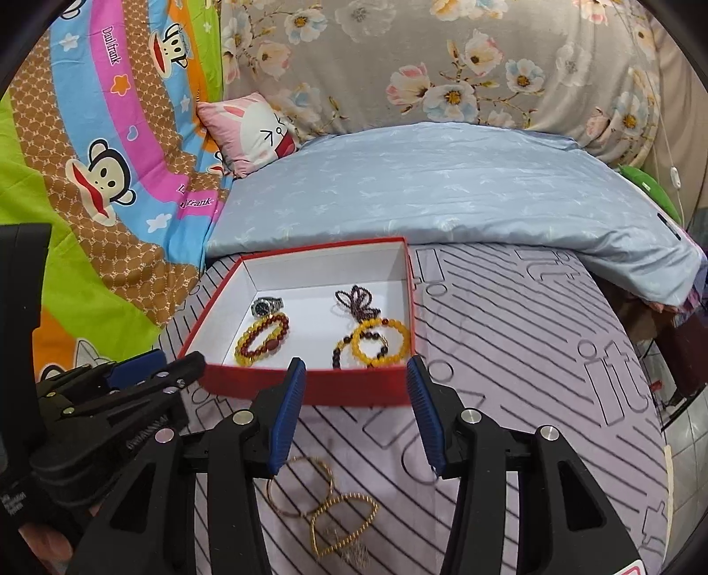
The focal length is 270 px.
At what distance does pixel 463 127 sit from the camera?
2.846ft

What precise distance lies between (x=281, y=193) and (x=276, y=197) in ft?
0.074

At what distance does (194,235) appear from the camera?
49.2cm

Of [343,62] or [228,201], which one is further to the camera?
[343,62]

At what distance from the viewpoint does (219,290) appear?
1.025 ft

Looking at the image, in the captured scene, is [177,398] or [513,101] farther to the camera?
[513,101]

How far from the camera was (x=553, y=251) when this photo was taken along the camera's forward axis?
1.176 feet

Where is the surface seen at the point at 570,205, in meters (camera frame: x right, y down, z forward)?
(0.433, -0.186, 0.404)

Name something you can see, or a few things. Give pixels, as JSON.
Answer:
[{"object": "fine gold beaded chain", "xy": [322, 508]}]

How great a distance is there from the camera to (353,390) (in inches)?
8.47

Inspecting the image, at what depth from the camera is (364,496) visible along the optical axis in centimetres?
17.6

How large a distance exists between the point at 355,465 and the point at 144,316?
1.431 ft

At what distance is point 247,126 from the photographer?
2.569 ft

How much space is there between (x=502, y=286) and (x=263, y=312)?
311 mm

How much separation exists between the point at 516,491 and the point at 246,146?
3.528 feet

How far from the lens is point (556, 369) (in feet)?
0.707

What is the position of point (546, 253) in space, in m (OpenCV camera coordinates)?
(0.303, -0.070, 0.355)

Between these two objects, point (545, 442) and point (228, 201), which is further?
point (228, 201)
